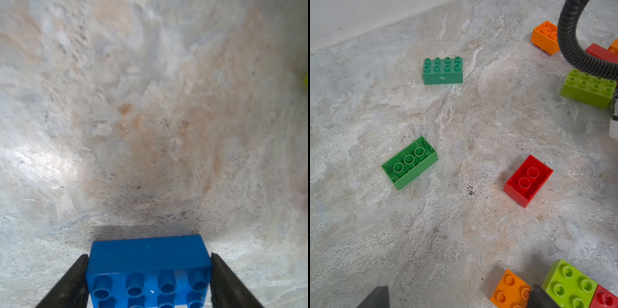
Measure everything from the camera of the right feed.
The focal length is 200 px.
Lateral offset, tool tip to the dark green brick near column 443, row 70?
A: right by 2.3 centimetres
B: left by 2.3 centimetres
B: left by 2.3 centimetres
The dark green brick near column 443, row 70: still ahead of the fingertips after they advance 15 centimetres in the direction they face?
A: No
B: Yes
B: Yes
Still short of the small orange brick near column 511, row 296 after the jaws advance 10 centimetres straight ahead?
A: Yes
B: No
B: No
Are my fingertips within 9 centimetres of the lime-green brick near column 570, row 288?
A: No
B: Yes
A: No
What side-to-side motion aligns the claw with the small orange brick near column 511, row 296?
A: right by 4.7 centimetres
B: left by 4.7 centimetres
A: right by 4.7 centimetres
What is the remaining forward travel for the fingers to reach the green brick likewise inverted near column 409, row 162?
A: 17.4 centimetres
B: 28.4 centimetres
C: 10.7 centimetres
A: 17.4 centimetres
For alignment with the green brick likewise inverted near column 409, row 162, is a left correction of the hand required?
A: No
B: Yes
B: Yes
